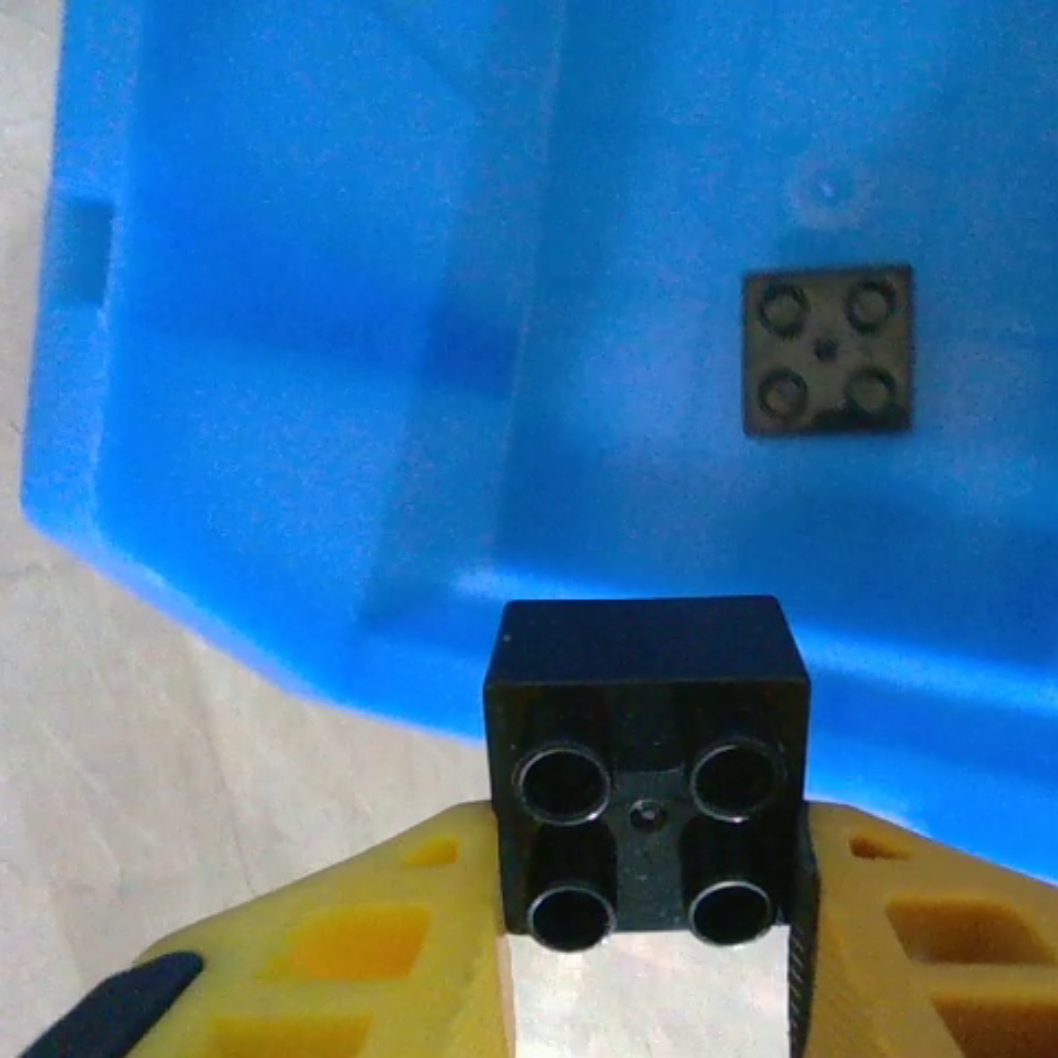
the black lego cube at pixel column 649, row 761, width
Reply in plain English.

Edge to edge, the black lego cube at pixel column 649, row 761 spans 3.1 cm.

depth of the blue bin at pixel column 278, row 441
Reply in plain English.

The depth of the blue bin at pixel column 278, row 441 is 12.2 cm.

